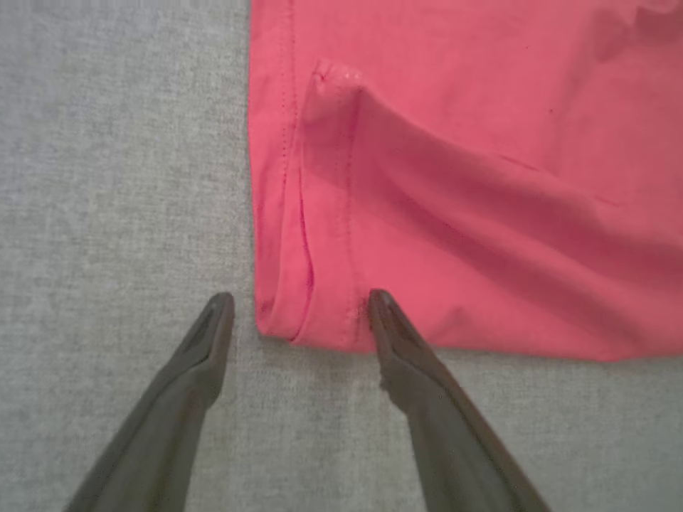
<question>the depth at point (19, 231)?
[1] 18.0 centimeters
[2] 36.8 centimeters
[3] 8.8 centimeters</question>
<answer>[3]</answer>
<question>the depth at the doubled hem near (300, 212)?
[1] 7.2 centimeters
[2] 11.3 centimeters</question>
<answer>[2]</answer>
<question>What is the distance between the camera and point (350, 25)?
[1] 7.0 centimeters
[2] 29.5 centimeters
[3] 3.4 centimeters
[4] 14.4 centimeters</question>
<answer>[4]</answer>
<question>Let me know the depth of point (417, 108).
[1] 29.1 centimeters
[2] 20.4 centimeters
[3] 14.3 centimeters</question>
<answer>[3]</answer>
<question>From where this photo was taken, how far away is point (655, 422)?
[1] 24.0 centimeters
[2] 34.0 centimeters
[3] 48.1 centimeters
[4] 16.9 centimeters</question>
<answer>[4]</answer>
